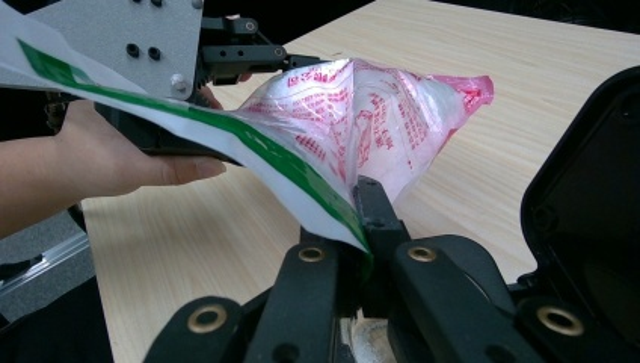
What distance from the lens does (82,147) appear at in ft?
0.646

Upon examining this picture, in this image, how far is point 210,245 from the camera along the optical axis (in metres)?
0.279

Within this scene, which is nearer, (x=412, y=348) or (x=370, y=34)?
(x=412, y=348)

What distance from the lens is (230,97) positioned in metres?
0.456

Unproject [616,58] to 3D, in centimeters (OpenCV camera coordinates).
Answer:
(31.8, -13.1, 35.0)

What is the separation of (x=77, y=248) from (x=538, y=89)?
1.479 m

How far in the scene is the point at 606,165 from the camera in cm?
9.9

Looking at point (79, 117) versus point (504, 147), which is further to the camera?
point (504, 147)

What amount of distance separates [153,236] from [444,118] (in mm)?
267

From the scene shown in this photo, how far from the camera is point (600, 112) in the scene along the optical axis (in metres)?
0.098

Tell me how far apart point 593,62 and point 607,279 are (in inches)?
14.29

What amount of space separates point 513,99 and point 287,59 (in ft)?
0.834

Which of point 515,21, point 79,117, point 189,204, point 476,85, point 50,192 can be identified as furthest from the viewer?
point 515,21

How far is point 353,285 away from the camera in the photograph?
0.081 m

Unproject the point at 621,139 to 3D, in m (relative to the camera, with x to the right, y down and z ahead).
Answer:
(0.086, -0.012, 0.093)

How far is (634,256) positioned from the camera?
0.300 ft

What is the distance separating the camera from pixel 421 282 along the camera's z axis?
62mm
